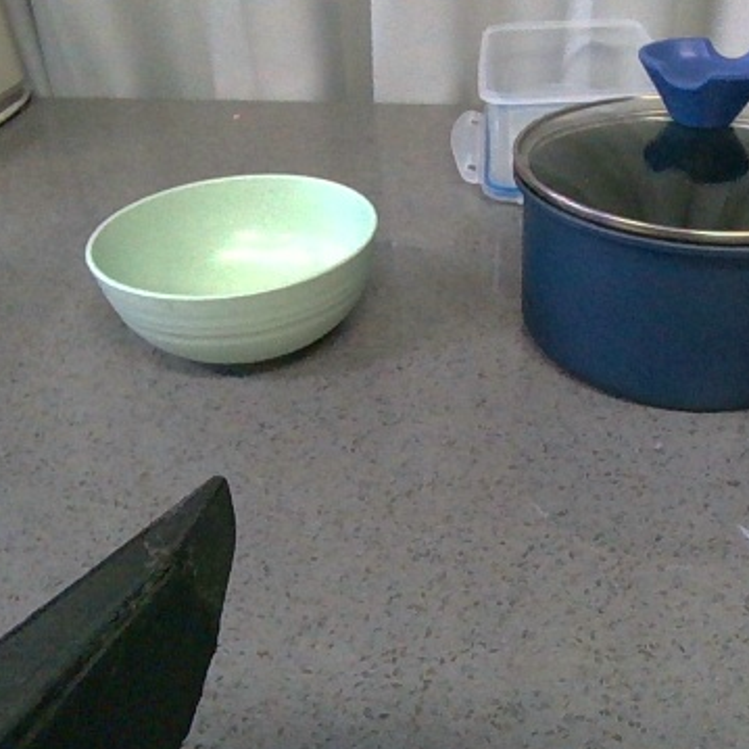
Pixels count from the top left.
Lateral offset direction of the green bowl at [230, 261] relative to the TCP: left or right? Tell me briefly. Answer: Left, that's it.
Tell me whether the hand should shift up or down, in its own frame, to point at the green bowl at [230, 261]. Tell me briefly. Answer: The gripper should go down.
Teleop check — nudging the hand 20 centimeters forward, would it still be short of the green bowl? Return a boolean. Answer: true
